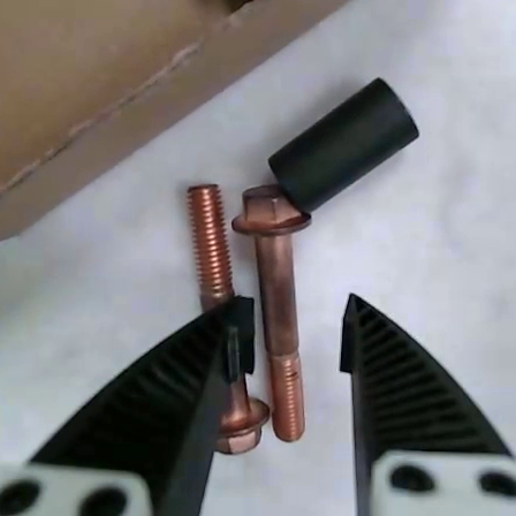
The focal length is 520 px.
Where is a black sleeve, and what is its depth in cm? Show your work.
Location: (344, 144)
Endpoints: (282, 191), (402, 104)
Size in pixels = √((402 - 282)² + (191 - 104)²) = 148 px
Physical size ≈ 3.6 cm
Distance from the camera = focal length × physical size / size in pixels = 520 × 3.6 / 148 = 12.6 cm
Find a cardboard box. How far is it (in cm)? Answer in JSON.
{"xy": [71, 67], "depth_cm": 14.8}
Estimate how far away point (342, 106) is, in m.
0.13
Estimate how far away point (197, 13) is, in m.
0.14
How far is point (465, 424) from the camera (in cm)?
8.8
